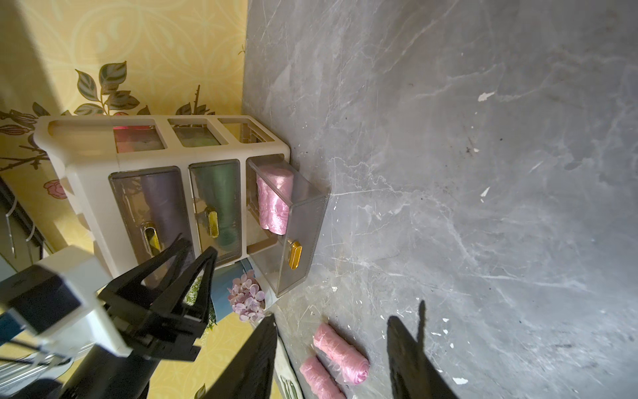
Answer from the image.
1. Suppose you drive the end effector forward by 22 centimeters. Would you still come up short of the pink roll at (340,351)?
no
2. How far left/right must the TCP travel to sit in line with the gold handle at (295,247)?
For the gold handle at (295,247): 4.5 centimeters left.
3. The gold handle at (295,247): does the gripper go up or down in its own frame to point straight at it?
Move down.
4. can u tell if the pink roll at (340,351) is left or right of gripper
Should be right.
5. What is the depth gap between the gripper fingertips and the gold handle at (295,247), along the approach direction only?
19.8 centimeters more.
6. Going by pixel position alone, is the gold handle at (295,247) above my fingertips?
Yes.
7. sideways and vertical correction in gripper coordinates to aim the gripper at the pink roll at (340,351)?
You'd move 2.0 centimeters right and 26.1 centimeters down.
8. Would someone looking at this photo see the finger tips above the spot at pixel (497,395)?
Yes.
